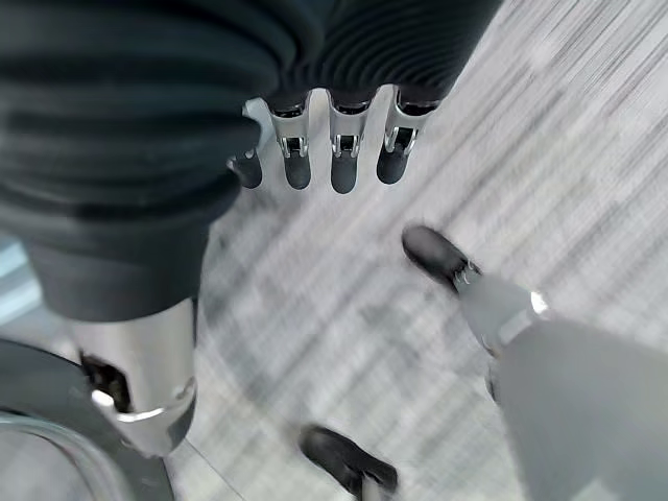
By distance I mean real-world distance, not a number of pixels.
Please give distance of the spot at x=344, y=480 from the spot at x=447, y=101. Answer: Around 69.5 cm
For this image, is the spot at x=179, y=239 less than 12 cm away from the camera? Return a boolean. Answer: True
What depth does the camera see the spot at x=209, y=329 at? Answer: Around 66.0 cm
